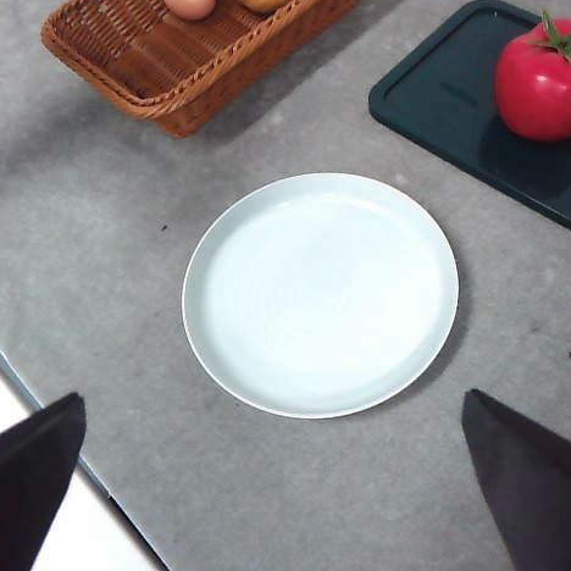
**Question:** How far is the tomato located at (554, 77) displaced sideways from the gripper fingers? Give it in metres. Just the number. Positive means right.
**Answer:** 0.179

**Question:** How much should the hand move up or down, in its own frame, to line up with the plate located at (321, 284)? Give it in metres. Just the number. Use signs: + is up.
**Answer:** -0.073

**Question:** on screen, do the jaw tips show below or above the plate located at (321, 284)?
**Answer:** below

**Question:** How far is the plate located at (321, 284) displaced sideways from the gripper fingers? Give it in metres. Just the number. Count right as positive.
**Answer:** 0.034

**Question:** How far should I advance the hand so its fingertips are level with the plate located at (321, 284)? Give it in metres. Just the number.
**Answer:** 0.253

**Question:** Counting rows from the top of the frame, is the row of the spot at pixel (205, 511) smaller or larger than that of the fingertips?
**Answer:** larger

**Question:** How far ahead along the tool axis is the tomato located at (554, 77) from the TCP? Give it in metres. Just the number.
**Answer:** 0.271

